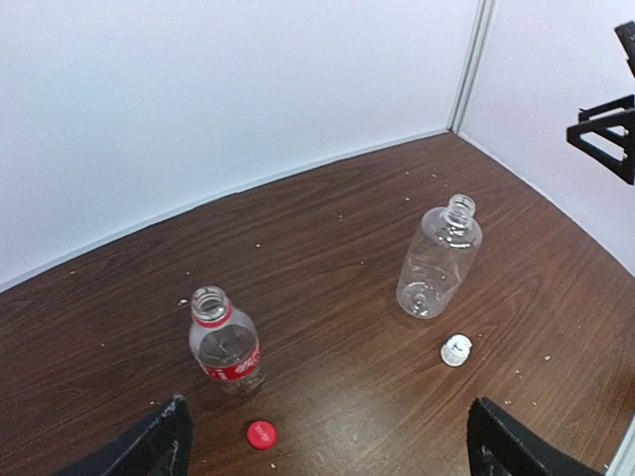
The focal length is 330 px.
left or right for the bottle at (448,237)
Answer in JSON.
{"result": "right"}
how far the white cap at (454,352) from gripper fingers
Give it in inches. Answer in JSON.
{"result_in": 12.4}
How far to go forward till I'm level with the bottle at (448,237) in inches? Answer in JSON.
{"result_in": 9.4}
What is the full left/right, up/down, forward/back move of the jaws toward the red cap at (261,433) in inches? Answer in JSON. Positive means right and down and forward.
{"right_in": -2.7, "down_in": 8.1, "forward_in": 5.1}
